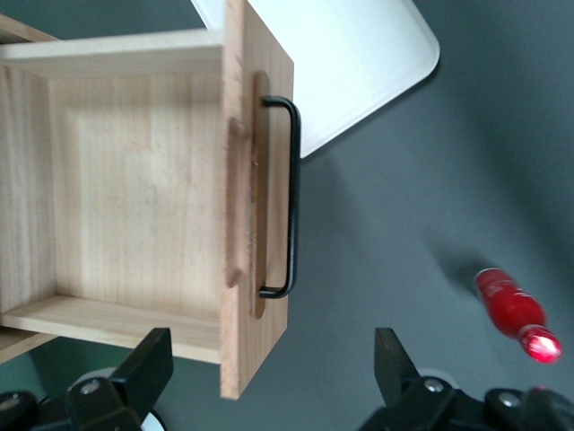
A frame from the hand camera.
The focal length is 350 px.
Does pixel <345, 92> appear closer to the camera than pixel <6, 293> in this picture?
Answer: no
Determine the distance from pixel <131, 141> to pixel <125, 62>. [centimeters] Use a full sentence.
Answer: Pixel <131, 141> and pixel <125, 62> are 8.7 cm apart.
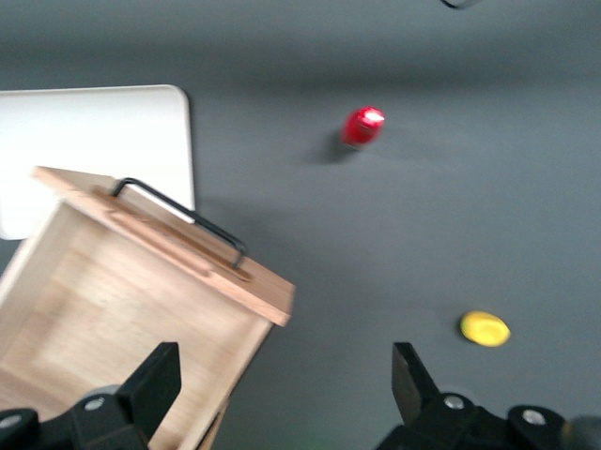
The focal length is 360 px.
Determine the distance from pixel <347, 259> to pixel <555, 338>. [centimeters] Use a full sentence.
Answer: Pixel <347, 259> and pixel <555, 338> are 43.8 cm apart.
